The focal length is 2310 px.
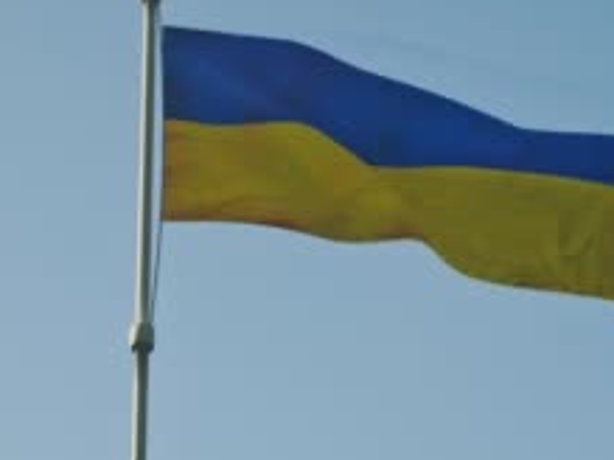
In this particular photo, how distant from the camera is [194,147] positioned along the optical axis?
20711 millimetres

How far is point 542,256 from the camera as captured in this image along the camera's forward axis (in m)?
21.8

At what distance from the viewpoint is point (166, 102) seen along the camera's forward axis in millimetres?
20774

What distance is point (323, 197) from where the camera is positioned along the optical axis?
69.9ft

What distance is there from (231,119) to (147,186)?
169cm

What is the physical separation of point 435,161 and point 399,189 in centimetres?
52

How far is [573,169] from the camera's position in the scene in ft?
72.5

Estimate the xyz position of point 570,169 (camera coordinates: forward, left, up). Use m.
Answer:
(22.09, -2.49, 0.57)

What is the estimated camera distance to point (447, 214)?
21818mm

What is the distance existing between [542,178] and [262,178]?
287 centimetres

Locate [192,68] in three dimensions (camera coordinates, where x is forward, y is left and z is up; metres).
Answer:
(21.01, 1.04, 1.46)

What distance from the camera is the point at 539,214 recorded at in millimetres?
21984

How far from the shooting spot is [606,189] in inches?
871

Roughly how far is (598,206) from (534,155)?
30.5 inches

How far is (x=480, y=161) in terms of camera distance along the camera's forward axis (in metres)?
22.0

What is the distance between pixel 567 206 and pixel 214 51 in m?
3.68

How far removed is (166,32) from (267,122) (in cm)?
123

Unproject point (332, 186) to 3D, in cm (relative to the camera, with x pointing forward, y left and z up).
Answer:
(2143, -23, 40)
